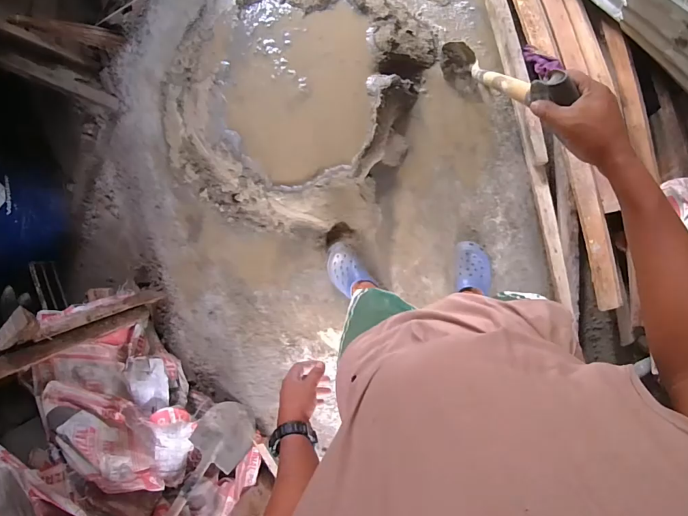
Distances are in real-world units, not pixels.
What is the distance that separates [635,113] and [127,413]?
2.131 meters

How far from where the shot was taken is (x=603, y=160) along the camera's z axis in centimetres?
36.8

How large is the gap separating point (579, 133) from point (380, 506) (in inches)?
15.48

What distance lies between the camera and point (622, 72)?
110.1cm

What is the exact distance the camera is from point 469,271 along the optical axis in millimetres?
1326

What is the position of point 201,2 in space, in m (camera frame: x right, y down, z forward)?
(-0.714, -1.104, 1.561)

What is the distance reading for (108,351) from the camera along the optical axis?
4.595 ft

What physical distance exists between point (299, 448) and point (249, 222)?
113.1cm

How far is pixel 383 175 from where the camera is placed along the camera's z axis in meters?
1.427

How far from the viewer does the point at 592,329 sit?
1322mm

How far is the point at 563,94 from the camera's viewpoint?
392 millimetres

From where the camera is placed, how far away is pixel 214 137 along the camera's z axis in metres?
1.469

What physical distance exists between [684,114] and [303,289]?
161.2 cm

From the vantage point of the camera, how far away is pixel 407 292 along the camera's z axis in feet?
4.764

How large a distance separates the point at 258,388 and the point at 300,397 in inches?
42.06

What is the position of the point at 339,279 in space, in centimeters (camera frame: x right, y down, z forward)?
(-1.5, 7.2, 142.0)

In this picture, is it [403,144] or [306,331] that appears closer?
[403,144]

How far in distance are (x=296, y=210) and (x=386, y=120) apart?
1.427ft

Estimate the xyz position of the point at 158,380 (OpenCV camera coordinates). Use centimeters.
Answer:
(-73.8, 46.0, 146.9)
